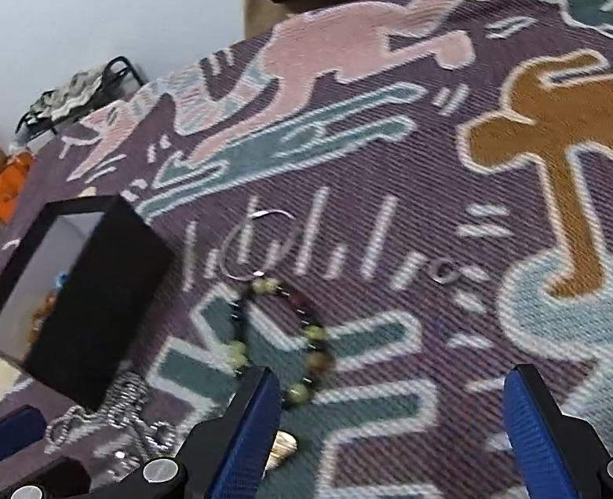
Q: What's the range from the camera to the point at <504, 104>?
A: 26.9 centimeters.
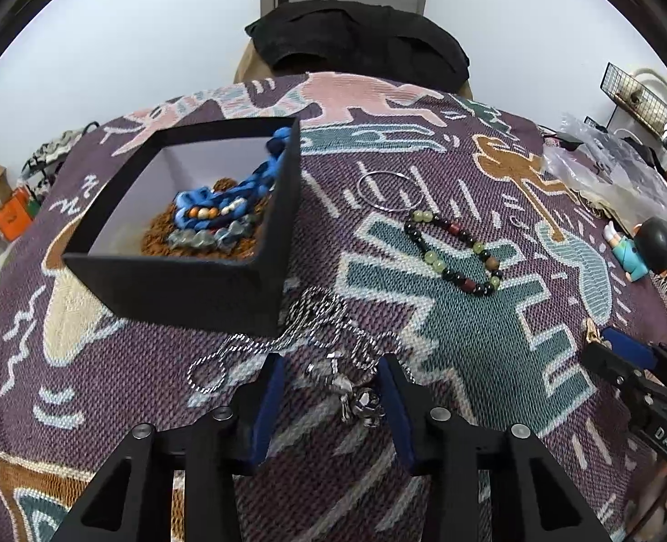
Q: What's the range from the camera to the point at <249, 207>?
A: 13.9 centimeters.
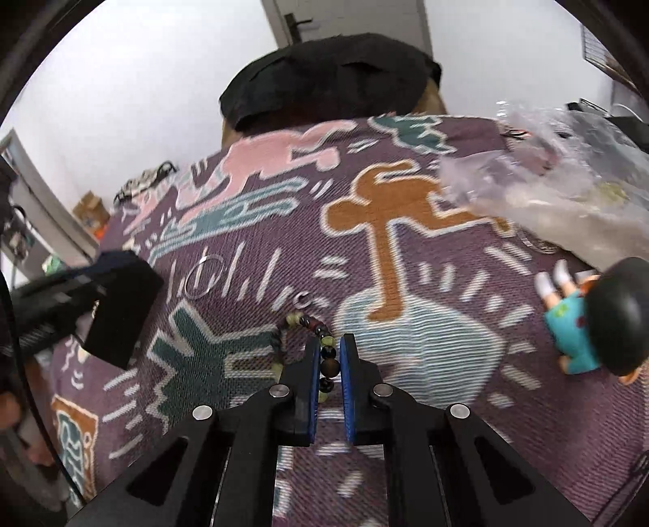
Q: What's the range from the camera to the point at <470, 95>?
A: 78.7 centimeters.
